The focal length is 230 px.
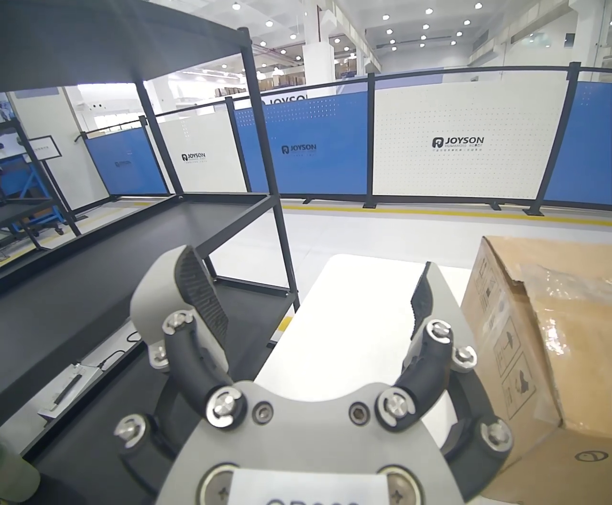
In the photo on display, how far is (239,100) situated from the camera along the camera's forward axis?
2.173 meters

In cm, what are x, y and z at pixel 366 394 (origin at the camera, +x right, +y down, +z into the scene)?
(1.5, 3.8, 5.9)

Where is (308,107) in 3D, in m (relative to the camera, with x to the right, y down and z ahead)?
(-0.020, -1.325, 2.055)

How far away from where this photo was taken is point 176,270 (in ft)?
0.293

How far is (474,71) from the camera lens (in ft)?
5.264

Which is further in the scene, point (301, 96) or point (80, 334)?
point (301, 96)

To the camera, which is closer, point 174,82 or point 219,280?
point 219,280

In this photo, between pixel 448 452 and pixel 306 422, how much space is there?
0.043 metres

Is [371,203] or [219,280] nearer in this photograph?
[219,280]

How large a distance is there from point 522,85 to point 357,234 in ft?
5.488

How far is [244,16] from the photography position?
3.490 meters

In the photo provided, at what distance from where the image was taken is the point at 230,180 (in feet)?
8.604

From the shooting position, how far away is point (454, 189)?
2.068 meters

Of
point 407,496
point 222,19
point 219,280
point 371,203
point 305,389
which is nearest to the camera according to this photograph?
point 407,496

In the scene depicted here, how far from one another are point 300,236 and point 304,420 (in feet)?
6.281

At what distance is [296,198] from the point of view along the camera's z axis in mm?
2607

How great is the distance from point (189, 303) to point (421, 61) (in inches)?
227.83

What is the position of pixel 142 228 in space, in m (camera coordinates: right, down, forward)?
(-0.399, -0.056, 0.527)

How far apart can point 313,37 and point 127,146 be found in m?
3.048

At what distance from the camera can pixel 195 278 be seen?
0.334 feet

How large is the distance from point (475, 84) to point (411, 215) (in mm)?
1099

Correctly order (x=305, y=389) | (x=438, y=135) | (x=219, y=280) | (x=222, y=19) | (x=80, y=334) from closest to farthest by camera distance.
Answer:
(x=80, y=334) < (x=305, y=389) < (x=219, y=280) < (x=438, y=135) < (x=222, y=19)

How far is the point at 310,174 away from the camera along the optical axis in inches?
93.28
